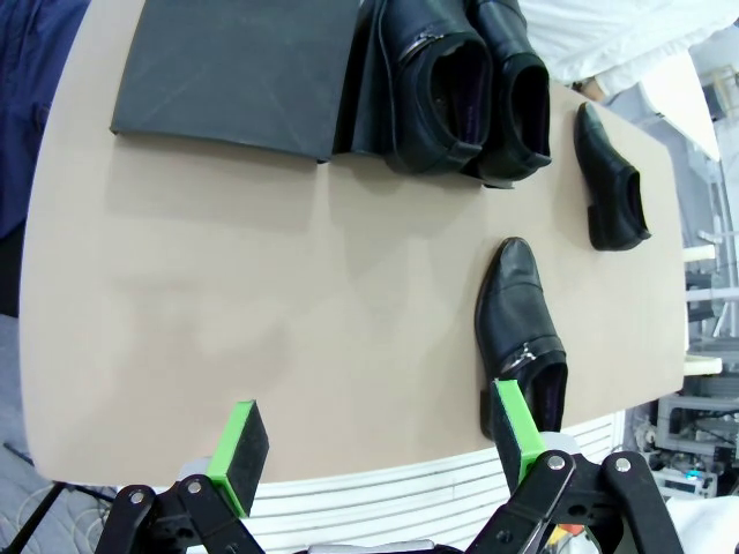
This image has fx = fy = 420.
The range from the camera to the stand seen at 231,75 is 34 cm.
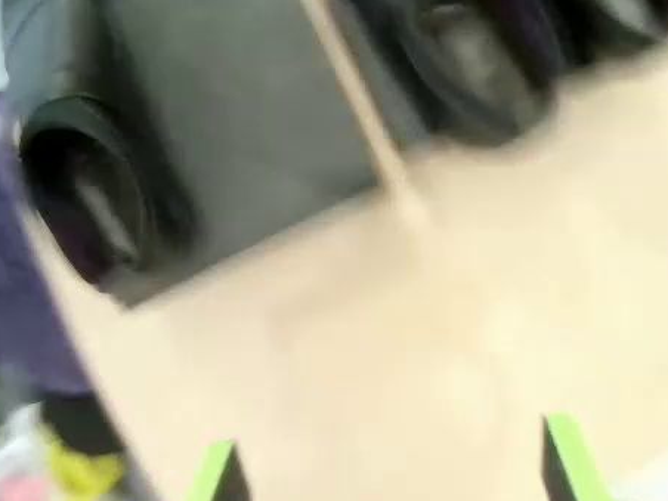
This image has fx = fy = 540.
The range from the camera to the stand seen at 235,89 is 34 cm.
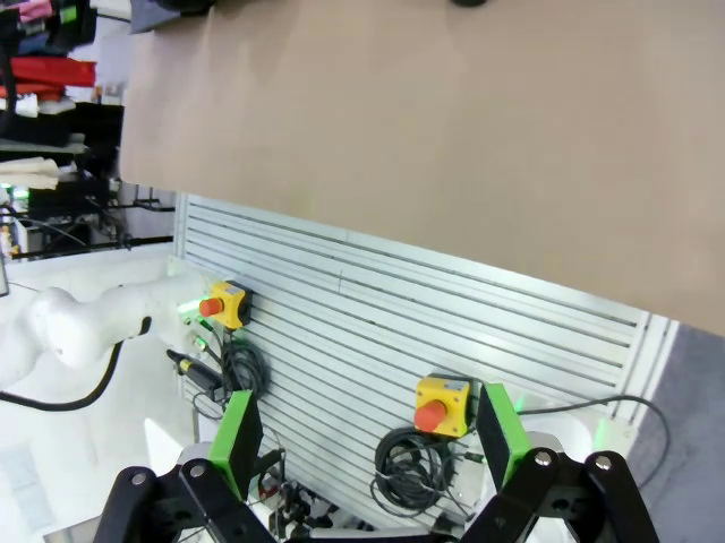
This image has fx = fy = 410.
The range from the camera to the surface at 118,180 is 268 cm.
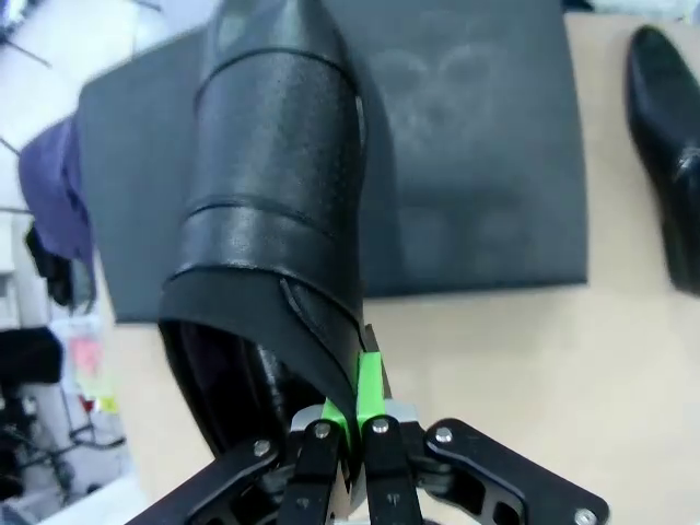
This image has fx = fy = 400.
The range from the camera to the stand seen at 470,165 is 26 cm.
